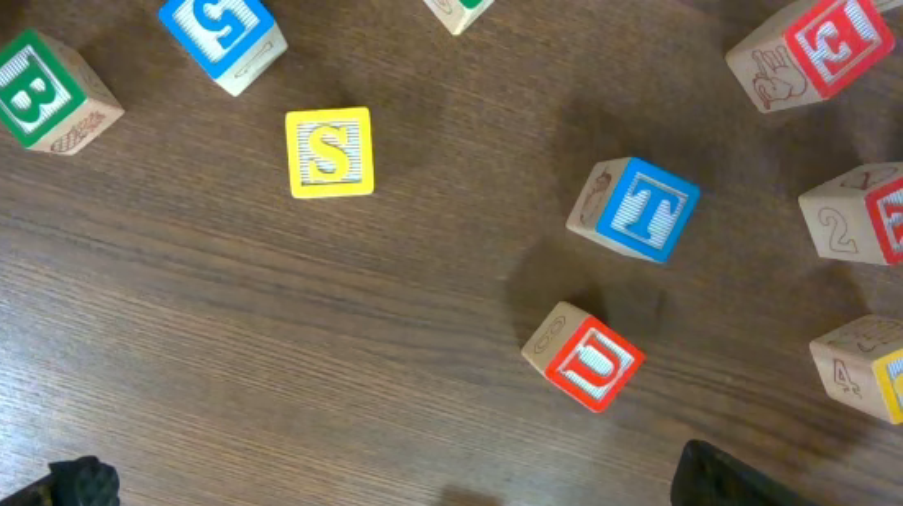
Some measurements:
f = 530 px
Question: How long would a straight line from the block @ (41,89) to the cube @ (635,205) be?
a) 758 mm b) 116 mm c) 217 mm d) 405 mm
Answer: c

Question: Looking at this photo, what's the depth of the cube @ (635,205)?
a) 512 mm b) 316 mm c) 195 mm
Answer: c

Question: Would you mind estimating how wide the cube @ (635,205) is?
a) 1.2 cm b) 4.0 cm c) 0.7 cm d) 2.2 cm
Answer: b

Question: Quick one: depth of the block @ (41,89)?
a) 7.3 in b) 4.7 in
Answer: a

